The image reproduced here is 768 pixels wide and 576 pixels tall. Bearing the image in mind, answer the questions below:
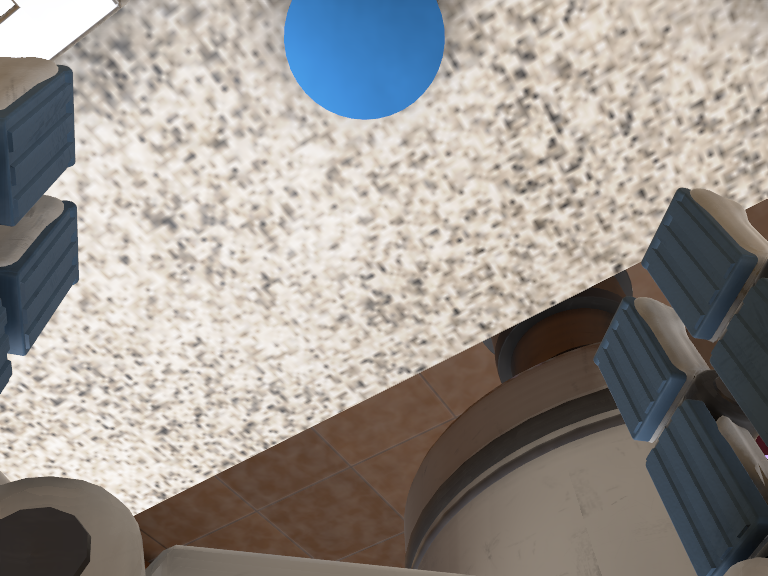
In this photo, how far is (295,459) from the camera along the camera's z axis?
172.0 centimetres

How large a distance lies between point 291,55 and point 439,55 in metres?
0.056

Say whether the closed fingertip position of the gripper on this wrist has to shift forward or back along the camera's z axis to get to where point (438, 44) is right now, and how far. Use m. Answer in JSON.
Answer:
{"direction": "forward", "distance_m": 0.112}

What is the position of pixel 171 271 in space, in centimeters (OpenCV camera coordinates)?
(-10.5, -0.8, 34.2)

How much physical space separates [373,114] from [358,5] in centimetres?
4.1

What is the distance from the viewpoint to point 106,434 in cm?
40.4

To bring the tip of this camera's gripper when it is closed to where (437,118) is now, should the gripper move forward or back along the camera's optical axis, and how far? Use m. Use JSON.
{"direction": "forward", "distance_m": 0.155}

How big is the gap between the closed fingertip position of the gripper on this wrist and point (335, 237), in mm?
188

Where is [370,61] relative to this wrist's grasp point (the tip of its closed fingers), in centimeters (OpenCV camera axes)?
(-0.2, -7.4, 11.5)

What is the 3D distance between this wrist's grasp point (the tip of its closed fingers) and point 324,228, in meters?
0.186

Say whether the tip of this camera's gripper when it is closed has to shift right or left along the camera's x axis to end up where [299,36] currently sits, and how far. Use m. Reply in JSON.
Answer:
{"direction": "left", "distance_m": 0.028}

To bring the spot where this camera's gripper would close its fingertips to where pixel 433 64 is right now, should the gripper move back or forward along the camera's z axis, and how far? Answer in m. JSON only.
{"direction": "forward", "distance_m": 0.116}

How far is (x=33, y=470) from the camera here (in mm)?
418

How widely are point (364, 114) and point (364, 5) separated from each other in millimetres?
41

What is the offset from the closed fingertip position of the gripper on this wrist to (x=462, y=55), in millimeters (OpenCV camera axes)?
(35, -85, 140)

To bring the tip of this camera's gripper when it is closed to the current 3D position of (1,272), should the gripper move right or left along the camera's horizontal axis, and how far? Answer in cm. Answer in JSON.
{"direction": "left", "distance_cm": 6.3}

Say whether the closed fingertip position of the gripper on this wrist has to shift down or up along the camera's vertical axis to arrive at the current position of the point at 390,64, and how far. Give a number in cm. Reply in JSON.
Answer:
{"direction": "up", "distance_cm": 7.3}

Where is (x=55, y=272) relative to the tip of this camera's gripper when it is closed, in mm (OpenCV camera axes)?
(-61, 9, -13)

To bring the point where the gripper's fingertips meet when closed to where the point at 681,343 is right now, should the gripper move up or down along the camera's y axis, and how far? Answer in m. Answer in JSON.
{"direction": "down", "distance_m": 0.023}

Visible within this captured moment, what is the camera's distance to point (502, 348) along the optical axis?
645 millimetres
